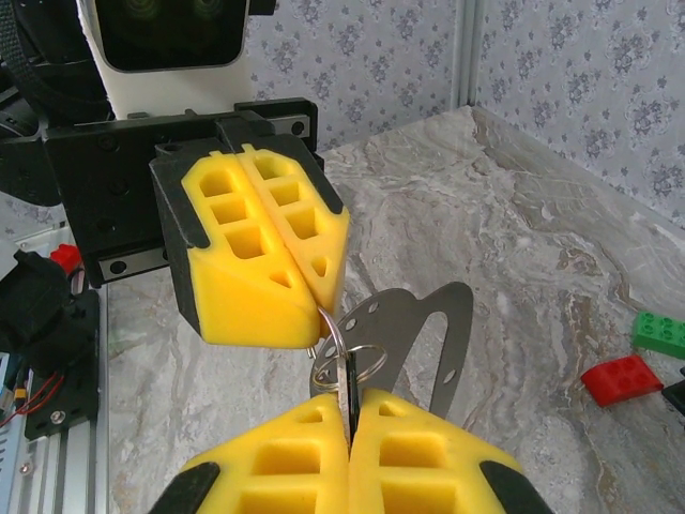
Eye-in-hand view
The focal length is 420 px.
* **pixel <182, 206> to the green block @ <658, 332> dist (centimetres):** 47.5
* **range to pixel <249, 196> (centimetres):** 12.5
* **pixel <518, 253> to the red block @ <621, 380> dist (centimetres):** 19.8
